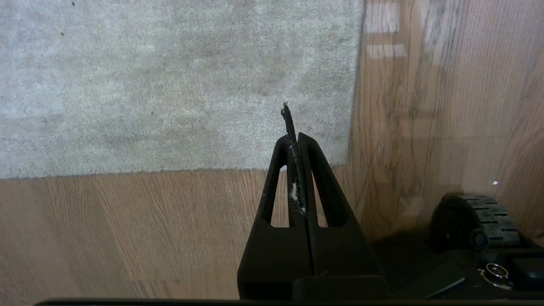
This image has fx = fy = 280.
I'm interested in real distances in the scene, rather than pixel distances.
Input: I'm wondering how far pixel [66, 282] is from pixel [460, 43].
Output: 96.5cm or so.
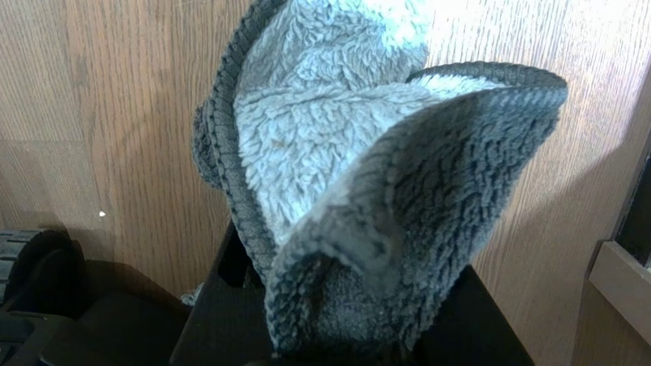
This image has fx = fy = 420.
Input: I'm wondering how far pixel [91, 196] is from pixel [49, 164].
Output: 5.9cm or so.
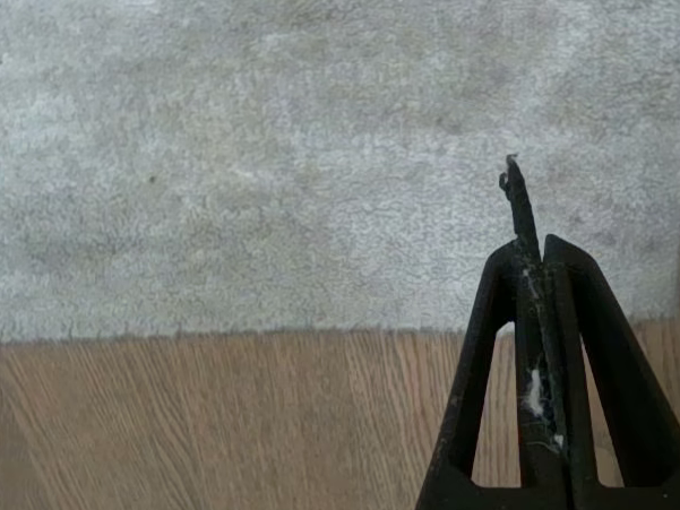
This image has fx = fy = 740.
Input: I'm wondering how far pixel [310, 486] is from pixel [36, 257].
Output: 25.0cm or so.
